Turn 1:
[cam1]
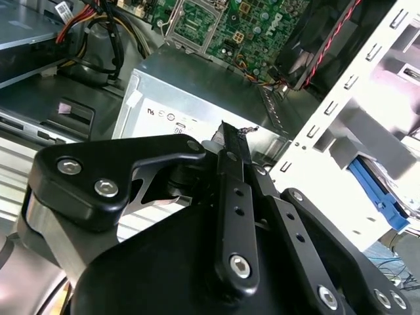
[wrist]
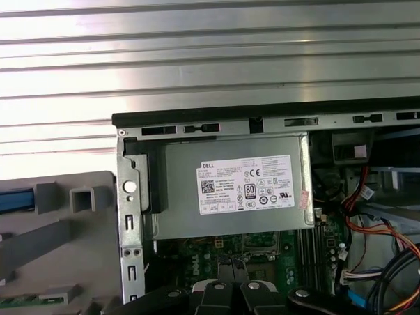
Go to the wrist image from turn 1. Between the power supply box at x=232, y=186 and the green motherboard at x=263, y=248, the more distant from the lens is the green motherboard.
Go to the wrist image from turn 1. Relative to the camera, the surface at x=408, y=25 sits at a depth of 38.8 centimeters.
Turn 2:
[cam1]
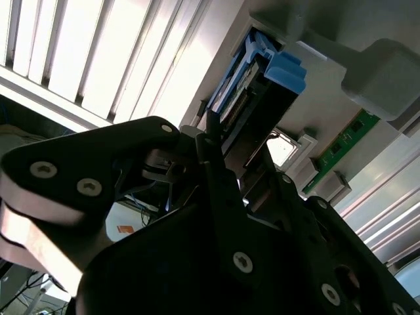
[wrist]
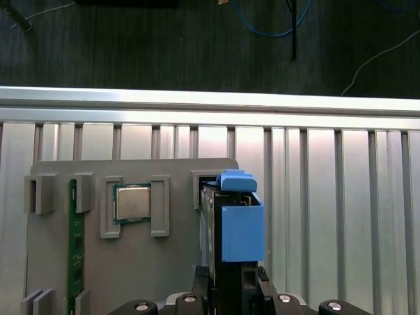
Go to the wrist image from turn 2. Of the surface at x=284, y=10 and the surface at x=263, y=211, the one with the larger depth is the surface at x=284, y=10.
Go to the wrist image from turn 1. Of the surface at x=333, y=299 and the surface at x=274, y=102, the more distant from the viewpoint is the surface at x=274, y=102.
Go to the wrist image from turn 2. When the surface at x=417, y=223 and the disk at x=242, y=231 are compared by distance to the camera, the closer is the disk at x=242, y=231.
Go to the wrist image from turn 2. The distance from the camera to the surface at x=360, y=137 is 30.1 centimeters.
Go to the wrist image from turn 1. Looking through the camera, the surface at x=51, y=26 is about 38.5 centimeters away.
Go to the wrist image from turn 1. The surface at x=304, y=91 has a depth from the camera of 38.5 centimeters.
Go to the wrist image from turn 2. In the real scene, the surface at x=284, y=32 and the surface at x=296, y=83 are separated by 22.4 centimeters, point to point.
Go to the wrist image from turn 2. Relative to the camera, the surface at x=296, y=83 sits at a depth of 113.1 centimeters.
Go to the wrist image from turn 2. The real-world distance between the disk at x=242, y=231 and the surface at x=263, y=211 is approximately 1.3 centimeters.
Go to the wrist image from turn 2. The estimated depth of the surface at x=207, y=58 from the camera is 111.4 centimeters.
